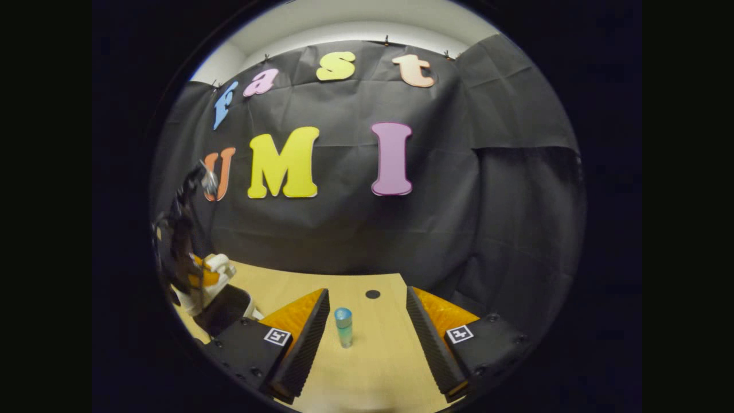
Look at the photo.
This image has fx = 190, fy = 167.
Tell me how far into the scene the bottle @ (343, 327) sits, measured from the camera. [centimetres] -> 30.4 centimetres
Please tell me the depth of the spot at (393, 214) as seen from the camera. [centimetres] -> 74.2 centimetres
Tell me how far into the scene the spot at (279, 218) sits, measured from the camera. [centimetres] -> 70.3 centimetres
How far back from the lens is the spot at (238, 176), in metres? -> 0.713 metres
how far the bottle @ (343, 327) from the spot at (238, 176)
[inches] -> 33.8 inches
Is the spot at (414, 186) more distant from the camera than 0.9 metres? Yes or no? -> no
